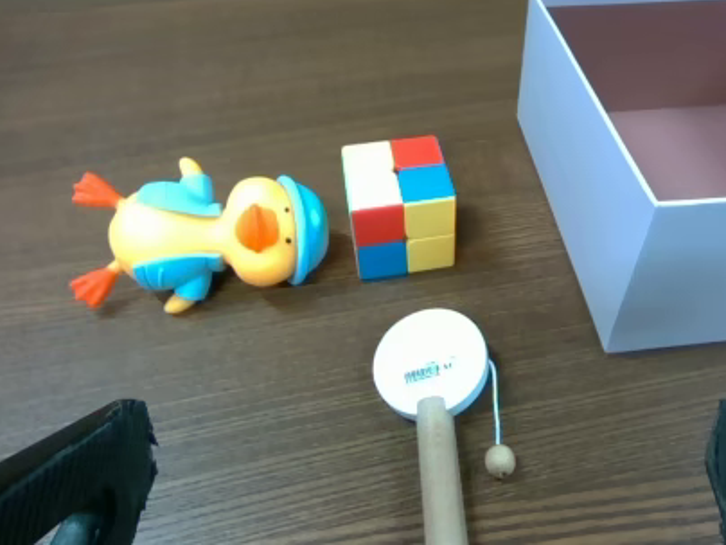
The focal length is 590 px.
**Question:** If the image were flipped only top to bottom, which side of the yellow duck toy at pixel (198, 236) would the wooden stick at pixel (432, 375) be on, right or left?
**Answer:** Right.

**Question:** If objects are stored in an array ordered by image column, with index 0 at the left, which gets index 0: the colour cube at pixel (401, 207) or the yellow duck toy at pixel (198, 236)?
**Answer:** The yellow duck toy.

